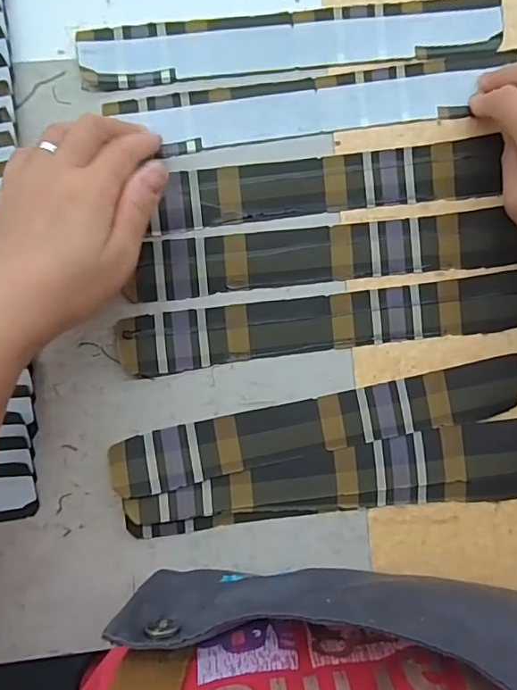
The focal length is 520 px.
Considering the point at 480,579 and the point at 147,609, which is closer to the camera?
the point at 147,609

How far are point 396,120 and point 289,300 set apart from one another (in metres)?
0.13

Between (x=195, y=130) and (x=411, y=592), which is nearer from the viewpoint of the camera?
(x=411, y=592)

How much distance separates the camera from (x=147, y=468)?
31.4 cm

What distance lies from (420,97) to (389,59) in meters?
0.03

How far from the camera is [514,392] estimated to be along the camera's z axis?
1.069 ft

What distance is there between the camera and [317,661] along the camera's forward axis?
20.2 cm

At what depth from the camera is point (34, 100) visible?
1.067 feet

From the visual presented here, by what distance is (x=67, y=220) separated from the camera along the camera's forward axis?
0.850 ft

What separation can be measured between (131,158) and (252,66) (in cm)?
10.4

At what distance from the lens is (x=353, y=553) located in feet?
1.06

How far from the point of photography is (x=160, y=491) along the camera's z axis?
313 millimetres

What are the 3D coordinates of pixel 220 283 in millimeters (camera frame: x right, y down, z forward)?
(-24, -39, 330)

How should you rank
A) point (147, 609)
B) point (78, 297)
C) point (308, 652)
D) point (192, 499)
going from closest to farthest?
point (308, 652) → point (147, 609) → point (78, 297) → point (192, 499)

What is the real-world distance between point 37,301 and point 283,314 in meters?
0.15

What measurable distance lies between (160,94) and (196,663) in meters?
0.31

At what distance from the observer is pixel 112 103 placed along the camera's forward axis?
0.33 metres

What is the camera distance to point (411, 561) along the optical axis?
32.5 cm

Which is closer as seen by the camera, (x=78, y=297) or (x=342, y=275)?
(x=78, y=297)

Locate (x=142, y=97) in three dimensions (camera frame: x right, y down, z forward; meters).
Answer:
(-0.071, -0.153, 0.329)

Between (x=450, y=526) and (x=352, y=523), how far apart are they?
6.4cm

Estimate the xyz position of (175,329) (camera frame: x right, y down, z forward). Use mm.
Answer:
(-52, -9, 327)

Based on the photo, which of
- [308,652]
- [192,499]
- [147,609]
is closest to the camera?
[308,652]
